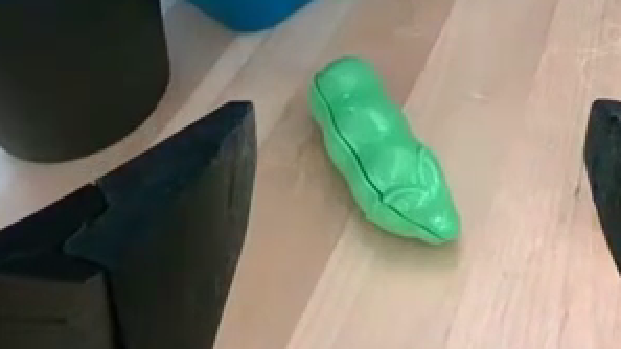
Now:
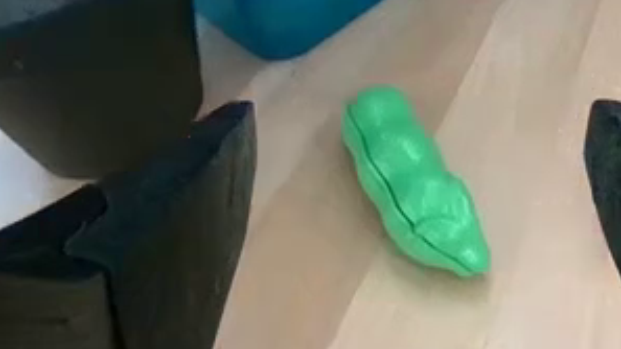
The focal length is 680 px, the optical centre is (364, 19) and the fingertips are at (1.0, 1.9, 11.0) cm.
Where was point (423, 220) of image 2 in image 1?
[391, 189]
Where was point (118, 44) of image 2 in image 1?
[76, 21]
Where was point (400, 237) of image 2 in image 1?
[368, 206]
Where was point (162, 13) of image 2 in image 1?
out of view
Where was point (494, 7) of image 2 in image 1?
out of view
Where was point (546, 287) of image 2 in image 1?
[516, 251]
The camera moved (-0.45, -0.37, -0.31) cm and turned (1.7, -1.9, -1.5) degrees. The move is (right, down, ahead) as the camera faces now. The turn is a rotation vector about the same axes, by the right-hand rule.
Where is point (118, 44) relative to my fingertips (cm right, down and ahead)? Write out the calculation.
In image 1: (76, 21)
Lens distortion: small
Without the rotation = (76, 21) rotated by (-1.7, 1.9, 1.5) degrees = (102, 34)
Parallax in x = 102 - 118 = -16 px
Pixels from centre = 102 - 364 = -262 px
Depth = (focal length * move right - pixels from centre * move ahead) / parallax = (680 * (-0.45) - (-262) * (-0.31)) / (-16) = (-306 - 81.22) / (-16) = -387.22 / (-16) = 24.2 cm
Right of the camera = (x - centre x) * depth / focal length = (118 - 364) * 24.2 / 680 = -8.8 cm
Down from the camera = (y - centre y) * depth / focal length = (44 - 19) * 24.2 / 680 = 0.9 cm
Offset = (right, down, depth) - fingertips = (-8.8, 0.9, 24.2) - (1.0, 1.9, 11.0) = (-9.8, -1.0, 13.2) cm
Between the fingers? no
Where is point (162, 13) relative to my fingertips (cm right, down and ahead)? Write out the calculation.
In image 1: out of view, so can't triangulate
Depth: about 25.4 cm
Right of the camera = (x - centre x) * depth / focal length = (162 - 364) * 25.4 / 680 = -7.5 cm
Down from the camera = (y - centre y) * depth / focal length = (13 - 19) * 25.4 / 680 = -0.2 cm
Offset = (right, down, depth) - fingertips = (-7.5, -0.2, 25.4) - (1.0, 1.9, 11.0) = (-8.5, -2.1, 14.4) cm
Between the fingers? no
